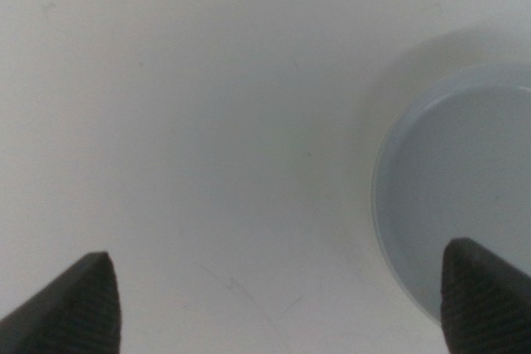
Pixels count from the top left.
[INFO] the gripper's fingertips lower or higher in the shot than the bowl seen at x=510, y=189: lower
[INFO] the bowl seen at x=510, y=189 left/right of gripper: right
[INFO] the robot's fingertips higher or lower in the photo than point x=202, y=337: higher
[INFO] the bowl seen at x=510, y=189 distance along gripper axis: 22cm
